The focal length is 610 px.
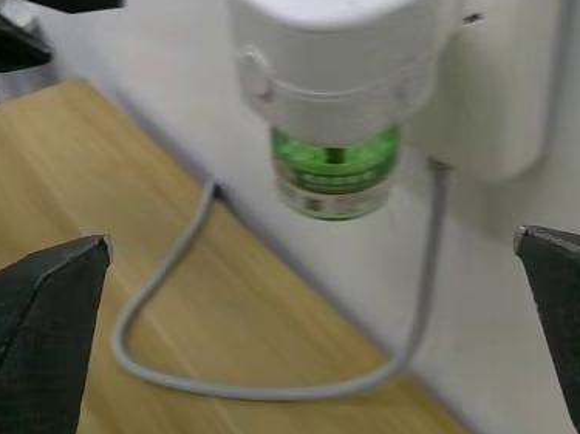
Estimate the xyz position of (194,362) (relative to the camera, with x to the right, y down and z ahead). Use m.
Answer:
(-0.059, 0.090, 0.375)

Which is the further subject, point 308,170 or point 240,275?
point 240,275

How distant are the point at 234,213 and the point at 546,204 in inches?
12.30

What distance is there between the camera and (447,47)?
8.50 inches

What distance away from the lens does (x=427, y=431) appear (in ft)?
1.112

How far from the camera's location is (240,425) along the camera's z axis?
0.342 metres

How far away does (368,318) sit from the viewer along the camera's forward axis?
40.1cm

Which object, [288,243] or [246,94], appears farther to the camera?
[288,243]

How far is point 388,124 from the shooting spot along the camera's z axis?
0.190m

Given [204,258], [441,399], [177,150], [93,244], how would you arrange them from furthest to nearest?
[177,150] > [204,258] > [441,399] > [93,244]

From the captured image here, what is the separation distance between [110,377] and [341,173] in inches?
9.35

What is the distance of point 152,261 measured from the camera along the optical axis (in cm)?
44.4

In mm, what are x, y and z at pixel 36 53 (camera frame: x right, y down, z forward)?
(-100, -64, 229)

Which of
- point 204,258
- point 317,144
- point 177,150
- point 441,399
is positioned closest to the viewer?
point 317,144

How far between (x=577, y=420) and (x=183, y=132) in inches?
19.35

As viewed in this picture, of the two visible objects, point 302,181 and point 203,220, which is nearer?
point 302,181

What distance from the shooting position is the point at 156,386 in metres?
0.362

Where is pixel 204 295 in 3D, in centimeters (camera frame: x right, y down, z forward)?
(-5.9, 5.5, 41.6)

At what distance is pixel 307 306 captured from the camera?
0.407m

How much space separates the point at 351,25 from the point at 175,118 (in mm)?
413

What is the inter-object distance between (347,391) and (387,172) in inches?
7.21

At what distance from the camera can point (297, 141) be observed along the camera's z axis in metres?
0.192

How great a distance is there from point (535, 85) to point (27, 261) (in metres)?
0.180
